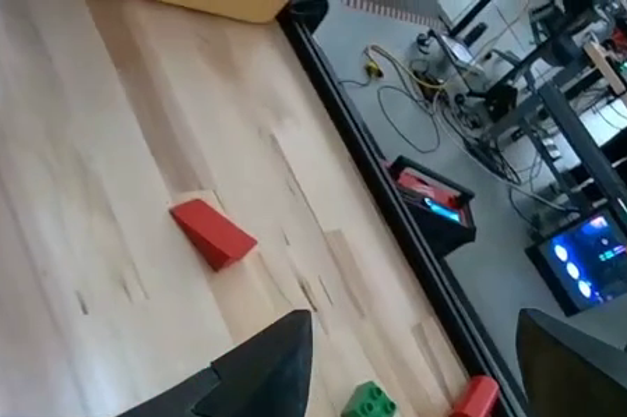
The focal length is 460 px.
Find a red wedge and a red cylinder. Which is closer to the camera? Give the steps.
Red wedge: at (214, 230), depth ~ 34.0 cm
Red cylinder: at (471, 405), depth ~ 42.0 cm
Depths: 34.0 < 42.0
Answer: red wedge
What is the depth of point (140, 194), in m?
0.333
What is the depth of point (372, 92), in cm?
252.2
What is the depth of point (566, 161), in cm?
329.7
